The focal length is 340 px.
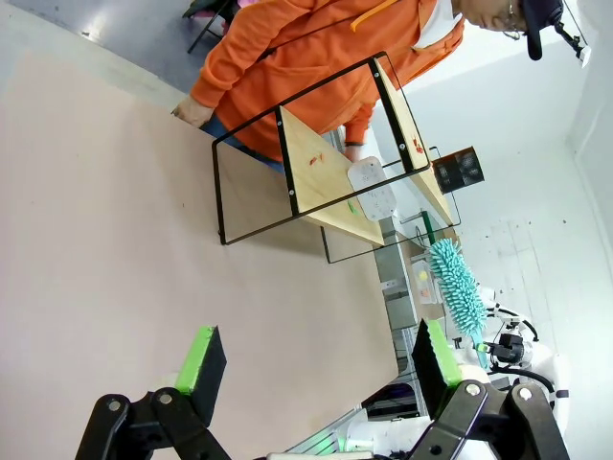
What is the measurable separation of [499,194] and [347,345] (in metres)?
2.535

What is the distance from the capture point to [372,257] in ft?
4.059

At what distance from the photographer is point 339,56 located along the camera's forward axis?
0.571 meters

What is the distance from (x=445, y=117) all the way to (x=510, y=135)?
70.7 cm

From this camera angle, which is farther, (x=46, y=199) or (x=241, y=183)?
(x=241, y=183)

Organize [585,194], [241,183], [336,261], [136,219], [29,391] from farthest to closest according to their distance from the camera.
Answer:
[585,194]
[336,261]
[241,183]
[136,219]
[29,391]

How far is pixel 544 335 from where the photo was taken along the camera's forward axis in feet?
7.305

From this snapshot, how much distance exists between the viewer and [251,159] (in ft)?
2.350

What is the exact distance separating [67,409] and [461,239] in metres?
2.959

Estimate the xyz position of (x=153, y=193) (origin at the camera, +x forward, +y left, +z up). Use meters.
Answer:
(0.458, 0.230, 0.078)

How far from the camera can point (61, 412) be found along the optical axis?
0.821ft

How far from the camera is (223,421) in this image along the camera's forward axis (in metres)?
0.435

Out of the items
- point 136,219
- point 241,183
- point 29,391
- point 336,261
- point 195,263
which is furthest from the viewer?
point 336,261

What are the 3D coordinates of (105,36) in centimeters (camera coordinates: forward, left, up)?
(122.3, 99.2, 100.5)

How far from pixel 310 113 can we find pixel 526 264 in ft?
8.239

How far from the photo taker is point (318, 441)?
0.810 metres

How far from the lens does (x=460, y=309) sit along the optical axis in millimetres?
866

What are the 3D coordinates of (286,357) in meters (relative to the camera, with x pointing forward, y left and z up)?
(0.616, 0.049, -0.204)

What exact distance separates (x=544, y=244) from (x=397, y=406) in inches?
68.81

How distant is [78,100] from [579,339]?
3.084 meters

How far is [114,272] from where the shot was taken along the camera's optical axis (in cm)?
36.6

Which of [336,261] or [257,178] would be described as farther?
[336,261]

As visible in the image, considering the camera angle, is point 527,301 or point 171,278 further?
point 527,301
